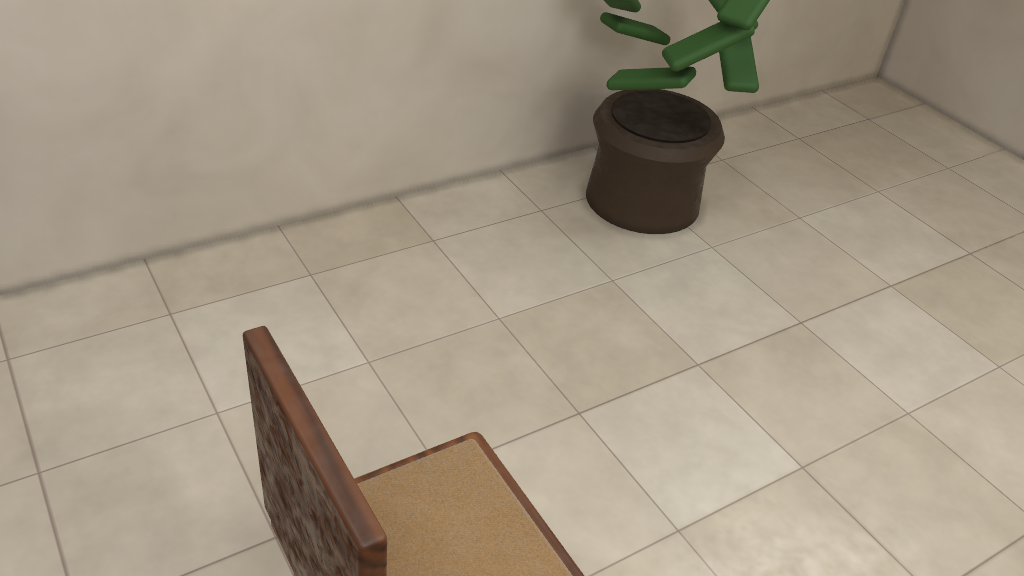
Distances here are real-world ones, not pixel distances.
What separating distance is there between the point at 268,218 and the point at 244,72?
0.553 metres

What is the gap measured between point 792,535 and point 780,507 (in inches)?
3.46

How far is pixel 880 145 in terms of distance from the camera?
401.7 cm

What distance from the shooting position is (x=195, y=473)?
233.5cm

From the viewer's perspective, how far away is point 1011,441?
2694 millimetres

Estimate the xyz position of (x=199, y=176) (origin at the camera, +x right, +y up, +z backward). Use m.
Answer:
(-0.991, 0.353, -2.893)

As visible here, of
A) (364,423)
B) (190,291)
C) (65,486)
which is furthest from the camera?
(190,291)

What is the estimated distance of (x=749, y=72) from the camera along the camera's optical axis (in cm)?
308.8

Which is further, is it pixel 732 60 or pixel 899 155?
pixel 899 155

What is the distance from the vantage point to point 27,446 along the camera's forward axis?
2.351m

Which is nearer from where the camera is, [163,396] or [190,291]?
[163,396]

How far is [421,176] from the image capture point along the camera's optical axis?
11.091ft

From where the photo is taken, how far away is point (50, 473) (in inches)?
90.33

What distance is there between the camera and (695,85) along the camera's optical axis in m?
3.887

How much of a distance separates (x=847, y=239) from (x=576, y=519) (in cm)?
173.0

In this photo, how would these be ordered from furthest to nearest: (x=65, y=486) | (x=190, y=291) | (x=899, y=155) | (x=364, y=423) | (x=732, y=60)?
(x=899, y=155)
(x=732, y=60)
(x=190, y=291)
(x=364, y=423)
(x=65, y=486)

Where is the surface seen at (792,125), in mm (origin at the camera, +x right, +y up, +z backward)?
(1255, 727, -4084)

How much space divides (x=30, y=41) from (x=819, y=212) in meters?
2.743

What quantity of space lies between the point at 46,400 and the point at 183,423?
383mm

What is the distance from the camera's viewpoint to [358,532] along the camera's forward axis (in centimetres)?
113.7

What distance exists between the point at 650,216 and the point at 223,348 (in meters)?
1.543

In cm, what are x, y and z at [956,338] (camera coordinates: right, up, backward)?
(148.0, -16.8, -303.8)
